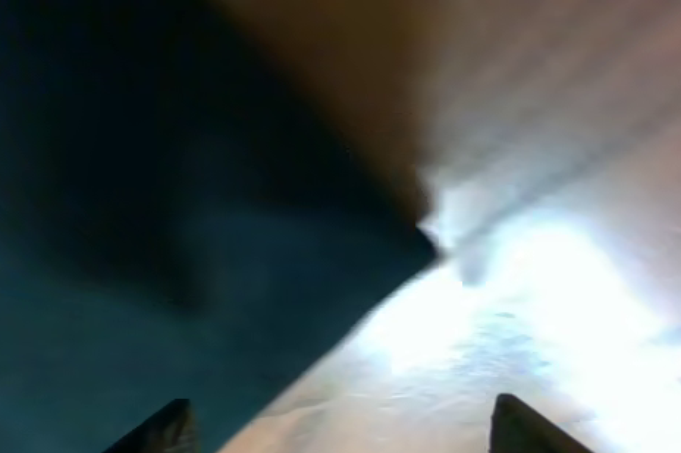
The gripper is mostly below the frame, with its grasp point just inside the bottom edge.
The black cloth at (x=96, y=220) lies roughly 7.0 centimeters from the fingertips.
